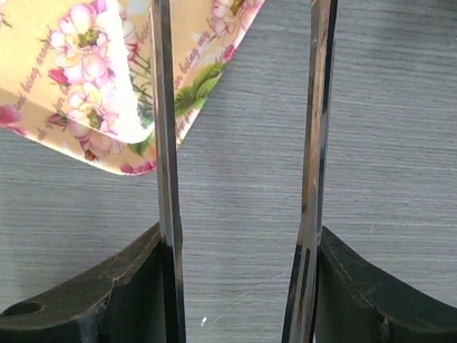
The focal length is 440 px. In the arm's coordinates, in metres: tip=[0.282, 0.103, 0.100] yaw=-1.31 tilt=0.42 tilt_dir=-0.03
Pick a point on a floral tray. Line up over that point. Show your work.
Floral tray: pixel (21, 9)
Spot straight below the gripper: (223, 139)
Error right in the picture ≈ -0.083 m
Error up in the picture ≈ 0.066 m
Picture right, in the arm's axes = (cos(yaw), sin(yaw)) = (cos(-1.31), sin(-1.31)) = (0.258, -0.966)
Picture up, in the arm's axes = (-sin(yaw), cos(yaw)) = (0.966, 0.258)
Move = error right × picture right + error up × picture up = -0.083 × (0.258, -0.966) + 0.066 × (0.966, 0.258) = (0.042, 0.097) m
New position = tip + move = (0.282, 0.103) + (0.042, 0.097) = (0.324, 0.200) m
Length of the move = √(0.042² + 0.097²) = 0.106 m
Lined up to begin with (within 0.02 m)? 0.106 ≥ 0.02, so no
